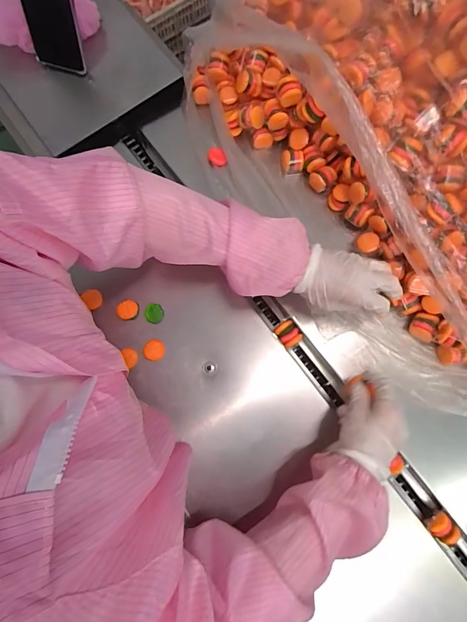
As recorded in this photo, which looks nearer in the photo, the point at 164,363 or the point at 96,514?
the point at 96,514

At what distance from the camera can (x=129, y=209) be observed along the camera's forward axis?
351mm

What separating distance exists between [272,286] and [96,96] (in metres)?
0.425

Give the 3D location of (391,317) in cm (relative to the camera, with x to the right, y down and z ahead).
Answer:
(22.0, 0.9, 50.2)

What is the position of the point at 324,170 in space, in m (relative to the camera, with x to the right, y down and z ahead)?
(0.129, -0.200, 0.515)

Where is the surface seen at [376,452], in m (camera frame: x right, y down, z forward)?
(0.143, 0.142, 0.362)

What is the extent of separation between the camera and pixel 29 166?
29.3 centimetres

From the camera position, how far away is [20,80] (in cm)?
56.6

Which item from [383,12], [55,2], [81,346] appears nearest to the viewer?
[81,346]

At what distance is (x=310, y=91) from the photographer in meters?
0.452

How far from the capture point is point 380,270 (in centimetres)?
42.3

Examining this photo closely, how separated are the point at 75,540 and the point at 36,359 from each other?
0.400ft

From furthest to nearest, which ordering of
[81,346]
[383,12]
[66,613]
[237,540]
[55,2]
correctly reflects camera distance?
[55,2]
[383,12]
[237,540]
[81,346]
[66,613]

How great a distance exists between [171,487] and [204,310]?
0.780 feet

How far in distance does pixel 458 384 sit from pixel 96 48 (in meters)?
0.723

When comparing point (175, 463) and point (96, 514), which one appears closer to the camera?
point (96, 514)

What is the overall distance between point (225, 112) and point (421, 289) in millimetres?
376

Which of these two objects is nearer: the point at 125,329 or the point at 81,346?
the point at 81,346

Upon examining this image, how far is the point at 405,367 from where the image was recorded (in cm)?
48.2

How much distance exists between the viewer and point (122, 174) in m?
0.350

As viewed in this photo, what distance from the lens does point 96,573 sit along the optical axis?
0.263 metres

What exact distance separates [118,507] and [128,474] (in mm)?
25

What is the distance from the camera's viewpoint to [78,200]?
12.23 inches
